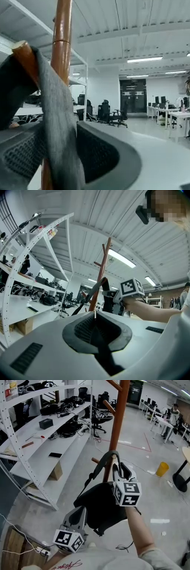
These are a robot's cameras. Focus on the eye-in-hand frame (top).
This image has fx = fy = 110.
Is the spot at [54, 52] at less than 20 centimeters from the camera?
yep

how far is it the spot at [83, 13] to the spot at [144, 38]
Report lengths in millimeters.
Roughly 1991 millimeters in a straight line.

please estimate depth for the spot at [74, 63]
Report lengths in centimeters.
211.3 centimeters from the camera.

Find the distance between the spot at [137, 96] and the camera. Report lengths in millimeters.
That's 6216 millimeters.

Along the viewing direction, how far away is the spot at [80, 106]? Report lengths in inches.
I'd estimate 77.8 inches.

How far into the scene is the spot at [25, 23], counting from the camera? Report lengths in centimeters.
Looks like 73.7 centimeters.

